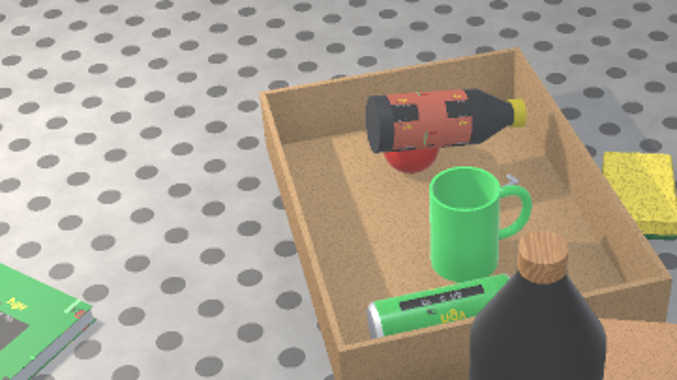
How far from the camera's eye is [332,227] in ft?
3.852

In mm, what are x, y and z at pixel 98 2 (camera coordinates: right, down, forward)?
(-328, -257, 1579)

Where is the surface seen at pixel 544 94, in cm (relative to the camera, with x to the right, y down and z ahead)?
(22.2, -10.3, 121.0)

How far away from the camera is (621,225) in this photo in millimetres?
1059

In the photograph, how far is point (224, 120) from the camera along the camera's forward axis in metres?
1.341

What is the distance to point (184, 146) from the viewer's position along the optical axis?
1305 millimetres

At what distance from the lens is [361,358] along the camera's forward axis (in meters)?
0.952

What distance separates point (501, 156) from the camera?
4.094 ft

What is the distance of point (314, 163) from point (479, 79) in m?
0.215

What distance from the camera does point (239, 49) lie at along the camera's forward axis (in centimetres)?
146.2

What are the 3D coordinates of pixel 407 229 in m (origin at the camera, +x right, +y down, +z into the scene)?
(0.072, 0.040, 1.164)

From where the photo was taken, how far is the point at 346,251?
45.03 inches

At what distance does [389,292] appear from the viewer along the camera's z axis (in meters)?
1.094
